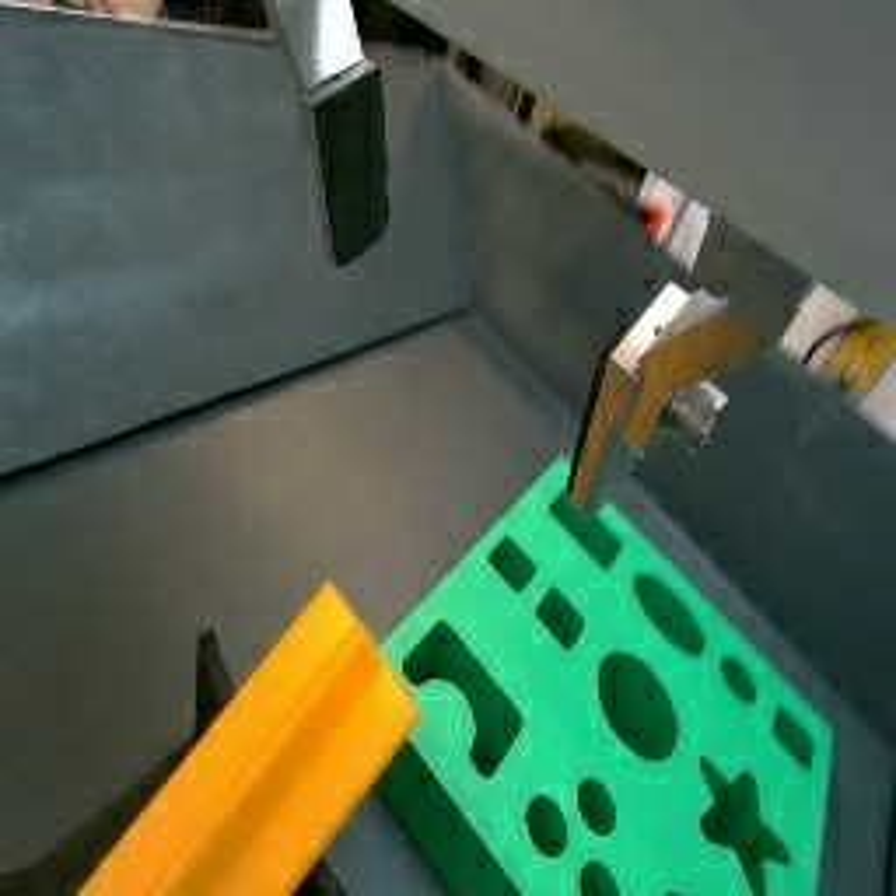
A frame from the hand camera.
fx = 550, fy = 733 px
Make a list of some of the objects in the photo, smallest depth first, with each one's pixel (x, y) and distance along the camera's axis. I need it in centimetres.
orange plastic block: [299, 747], 18.7 cm
green shape sorter block: [593, 726], 30.3 cm

